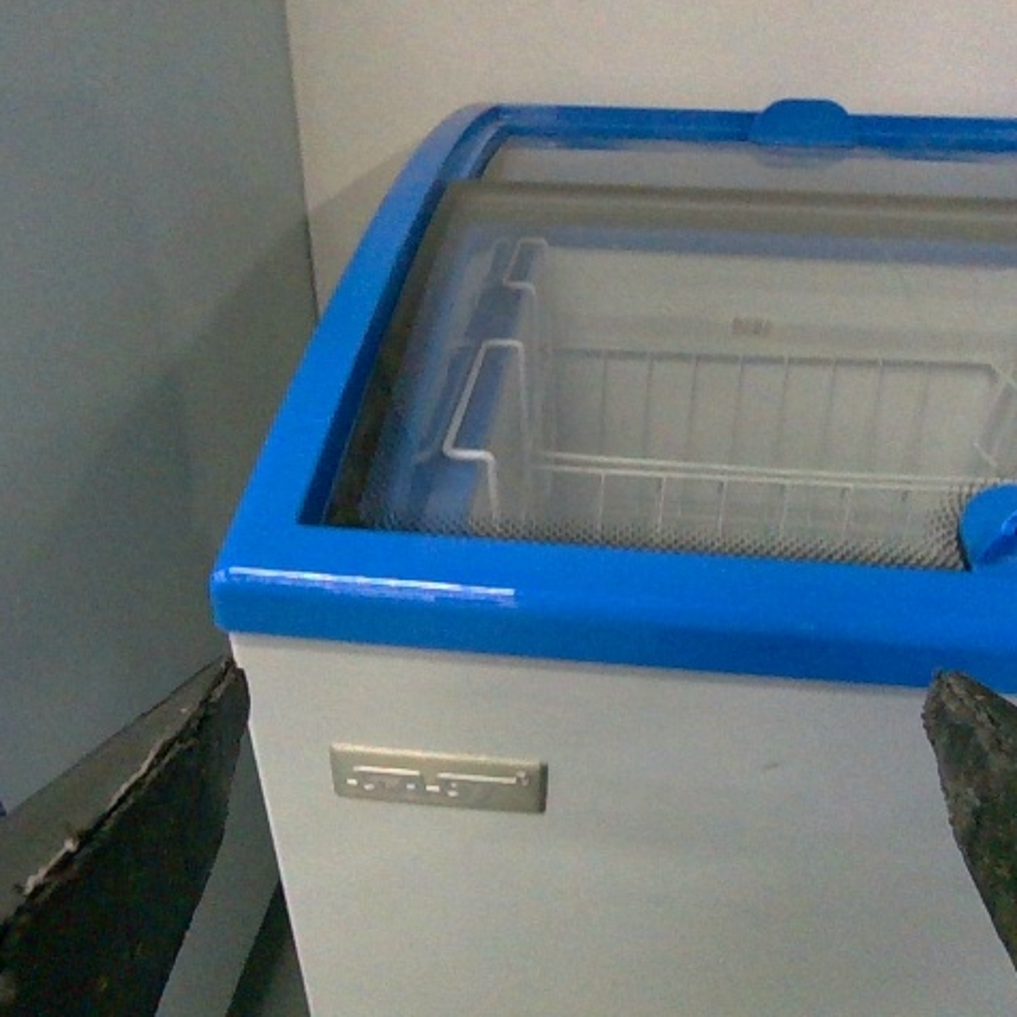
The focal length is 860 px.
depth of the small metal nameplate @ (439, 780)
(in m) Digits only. 0.281
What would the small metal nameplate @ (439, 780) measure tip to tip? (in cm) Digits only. 7.0
